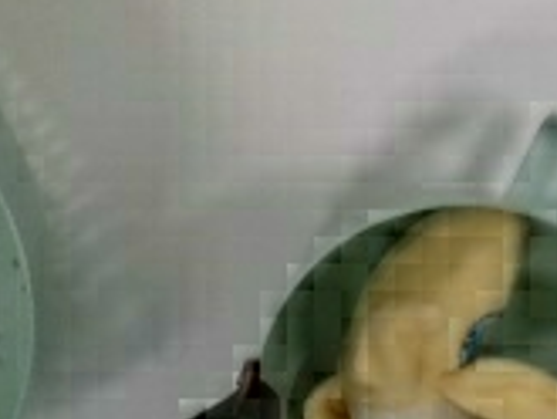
1. Estimate how far from the lens point (62, 370) is.
341 mm
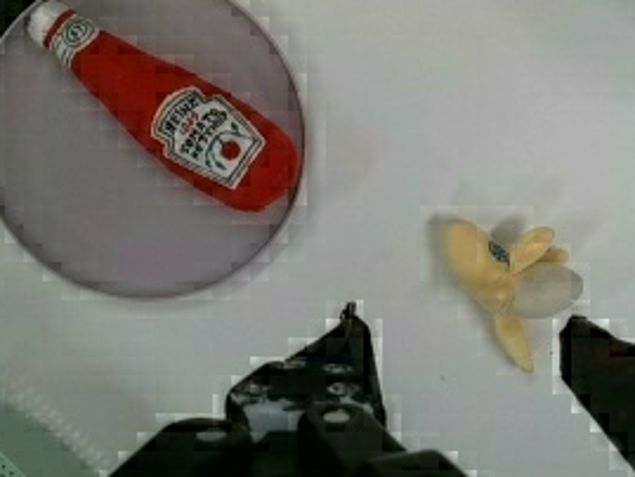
2. Estimate how far from the lens point (131, 62) is.
516 mm
